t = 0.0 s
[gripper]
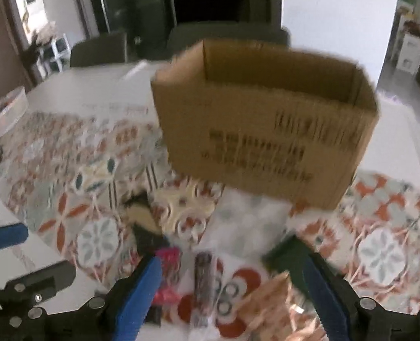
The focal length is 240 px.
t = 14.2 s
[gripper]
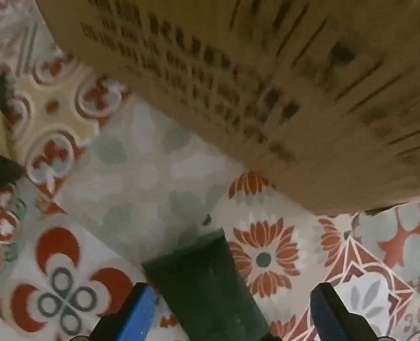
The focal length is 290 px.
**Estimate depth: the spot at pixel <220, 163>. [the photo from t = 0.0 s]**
About 0.28 m

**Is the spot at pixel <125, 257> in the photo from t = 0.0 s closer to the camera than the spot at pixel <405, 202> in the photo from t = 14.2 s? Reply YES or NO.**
NO

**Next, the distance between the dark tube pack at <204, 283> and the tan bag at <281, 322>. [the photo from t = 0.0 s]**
About 0.09 m

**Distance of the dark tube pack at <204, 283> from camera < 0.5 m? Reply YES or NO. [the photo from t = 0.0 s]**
YES

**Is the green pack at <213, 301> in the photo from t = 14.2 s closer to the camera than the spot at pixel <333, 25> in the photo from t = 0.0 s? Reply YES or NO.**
YES

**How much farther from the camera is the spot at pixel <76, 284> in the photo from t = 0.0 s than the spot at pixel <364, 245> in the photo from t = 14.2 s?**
0.06 m

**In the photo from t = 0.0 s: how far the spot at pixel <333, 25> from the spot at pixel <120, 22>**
About 1.53 m

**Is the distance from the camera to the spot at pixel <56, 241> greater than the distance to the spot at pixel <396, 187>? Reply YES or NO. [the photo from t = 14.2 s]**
YES

